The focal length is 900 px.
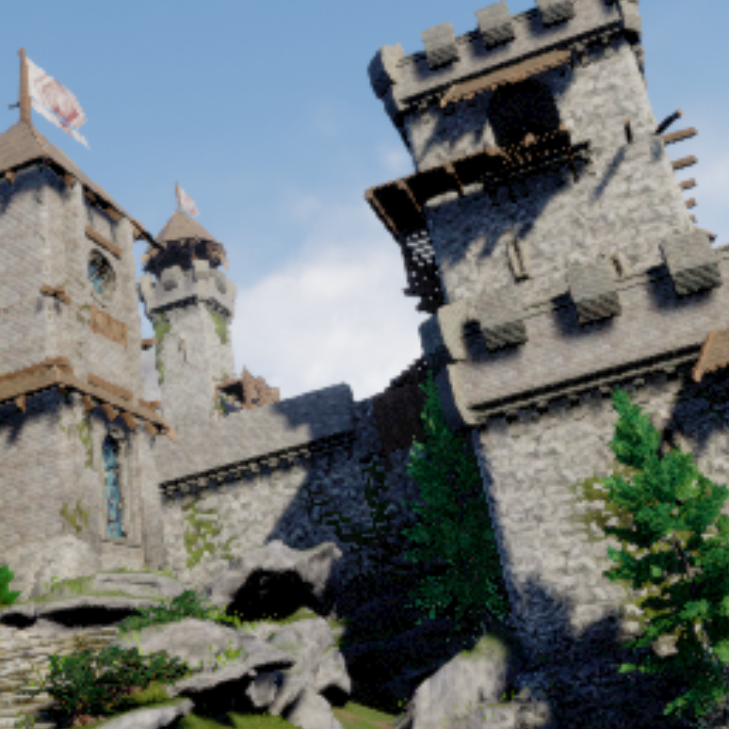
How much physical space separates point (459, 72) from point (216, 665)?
28.9 meters

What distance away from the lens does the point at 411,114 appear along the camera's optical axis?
3972cm

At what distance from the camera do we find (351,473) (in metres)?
44.1

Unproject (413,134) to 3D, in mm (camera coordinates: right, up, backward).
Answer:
(2174, 10028, -39404)

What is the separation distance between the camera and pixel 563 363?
2814 cm

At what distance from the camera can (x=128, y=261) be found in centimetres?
3713

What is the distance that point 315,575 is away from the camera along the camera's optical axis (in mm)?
33462

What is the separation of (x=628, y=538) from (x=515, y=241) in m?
16.0

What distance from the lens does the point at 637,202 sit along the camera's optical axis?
35.0 meters

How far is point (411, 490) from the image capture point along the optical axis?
42835 millimetres

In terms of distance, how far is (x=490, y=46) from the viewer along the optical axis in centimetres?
3858

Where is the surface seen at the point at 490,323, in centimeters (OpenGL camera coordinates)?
(403, 131, -2878)

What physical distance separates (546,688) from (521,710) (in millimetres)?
948

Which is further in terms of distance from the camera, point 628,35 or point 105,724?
point 628,35

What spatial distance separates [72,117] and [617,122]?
81.5ft

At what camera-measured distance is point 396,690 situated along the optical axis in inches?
1391

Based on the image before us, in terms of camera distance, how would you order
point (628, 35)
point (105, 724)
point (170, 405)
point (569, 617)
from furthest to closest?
point (170, 405) → point (628, 35) → point (569, 617) → point (105, 724)

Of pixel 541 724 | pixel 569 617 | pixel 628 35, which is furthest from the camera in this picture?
pixel 628 35

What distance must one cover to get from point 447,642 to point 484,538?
4408 mm

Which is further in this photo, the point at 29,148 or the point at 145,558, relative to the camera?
the point at 29,148

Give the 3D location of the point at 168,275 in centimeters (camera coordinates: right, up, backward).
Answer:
(-1695, 770, -7864)

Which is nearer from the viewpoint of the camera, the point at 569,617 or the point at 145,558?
the point at 569,617

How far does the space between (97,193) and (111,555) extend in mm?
14445
